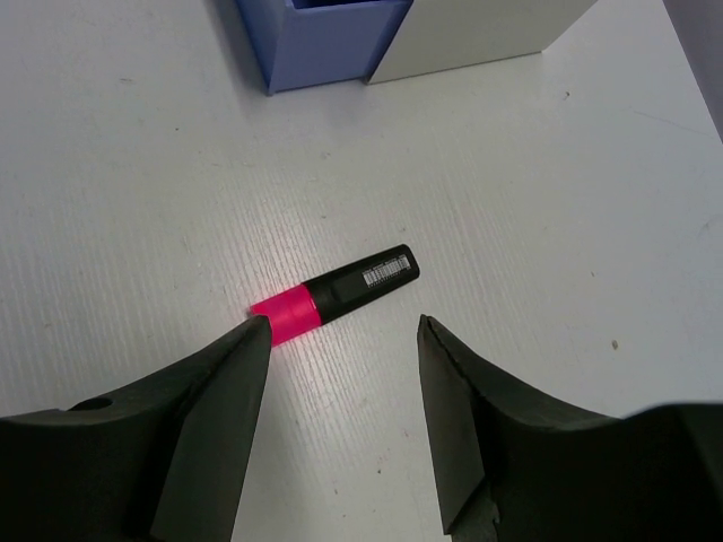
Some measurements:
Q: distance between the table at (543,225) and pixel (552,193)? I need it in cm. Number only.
2.9

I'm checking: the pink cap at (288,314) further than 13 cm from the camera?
yes

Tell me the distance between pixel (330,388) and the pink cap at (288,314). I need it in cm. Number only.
5.2

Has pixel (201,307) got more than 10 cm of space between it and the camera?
yes

